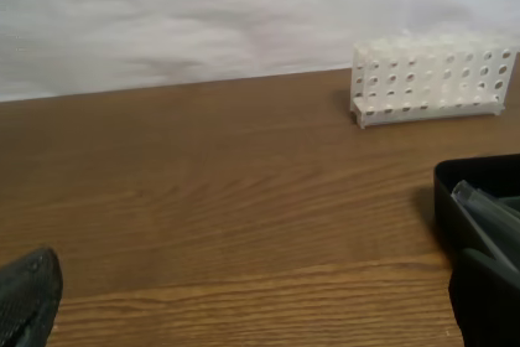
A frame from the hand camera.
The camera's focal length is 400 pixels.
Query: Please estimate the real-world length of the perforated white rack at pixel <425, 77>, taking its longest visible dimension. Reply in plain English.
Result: At full length, the perforated white rack at pixel <425, 77> measures close to 0.184 metres.
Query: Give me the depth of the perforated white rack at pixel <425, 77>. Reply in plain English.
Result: Along the camera's viewing axis, the perforated white rack at pixel <425, 77> is 0.464 metres out.
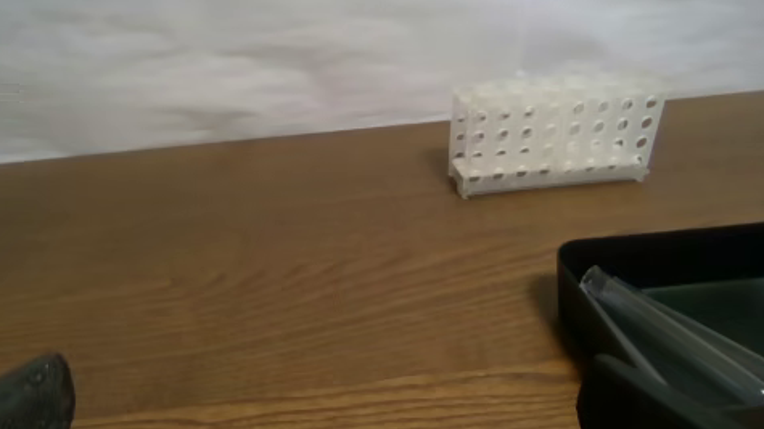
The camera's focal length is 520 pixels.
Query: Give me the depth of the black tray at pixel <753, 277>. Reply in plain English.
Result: Along the camera's viewing axis, the black tray at pixel <753, 277> is 0.363 metres out.
